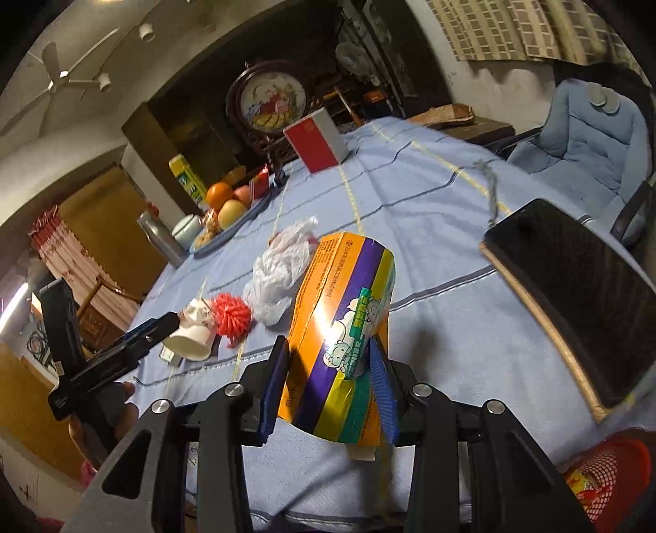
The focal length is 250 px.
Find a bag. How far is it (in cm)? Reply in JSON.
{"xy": [275, 283], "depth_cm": 25.0}
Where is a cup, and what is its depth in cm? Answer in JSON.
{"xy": [191, 338], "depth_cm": 26.6}
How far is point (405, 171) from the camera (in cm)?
36.2
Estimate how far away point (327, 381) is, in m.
0.104
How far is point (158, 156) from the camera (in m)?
1.894
